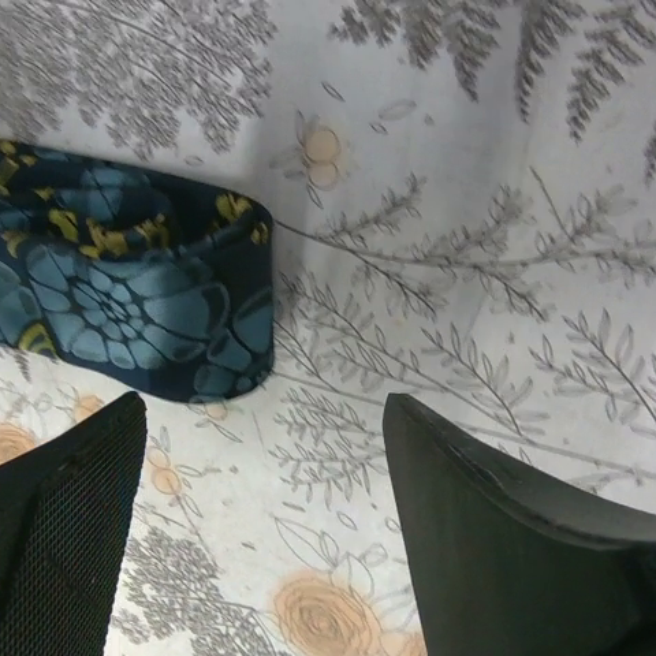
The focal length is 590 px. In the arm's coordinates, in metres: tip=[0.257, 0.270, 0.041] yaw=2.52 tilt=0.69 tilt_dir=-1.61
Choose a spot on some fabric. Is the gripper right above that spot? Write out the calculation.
Fabric: pixel (92, 260)
Spot straight below the gripper: (318, 360)
Error right in the picture ≈ -0.042 m
Error up in the picture ≈ 0.036 m
Picture right, in the arm's axes = (cos(yaw), sin(yaw)) = (cos(2.52), sin(2.52)) = (-0.813, 0.582)
Picture up, in the arm's axes = (-sin(yaw), cos(yaw)) = (-0.582, -0.813)
Move = error right * picture right + error up * picture up = -0.042 * (-0.813, 0.582) + 0.036 * (-0.582, -0.813) = (0.013, -0.054) m
Goal = tip + move = (0.257, 0.270) + (0.013, -0.054) = (0.270, 0.216) m
Length of the move = sqrt(0.013^2 + (-0.054)^2) = 0.056 m
Lined up (within 0.02 m)? 0.056 >= 0.02, so no
